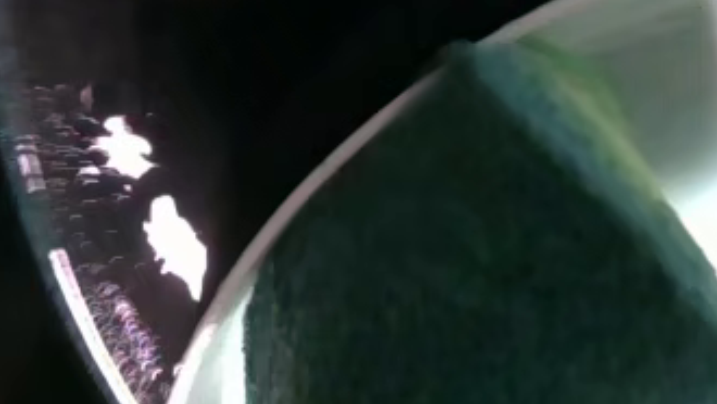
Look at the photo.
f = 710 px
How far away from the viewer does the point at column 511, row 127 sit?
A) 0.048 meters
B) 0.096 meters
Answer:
B) 0.096 meters
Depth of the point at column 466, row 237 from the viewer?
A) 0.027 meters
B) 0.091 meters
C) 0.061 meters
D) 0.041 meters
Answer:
B) 0.091 meters
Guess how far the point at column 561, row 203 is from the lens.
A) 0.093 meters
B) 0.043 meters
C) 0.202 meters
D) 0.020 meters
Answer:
A) 0.093 meters
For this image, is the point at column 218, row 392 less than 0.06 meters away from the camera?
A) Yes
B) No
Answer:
B) No
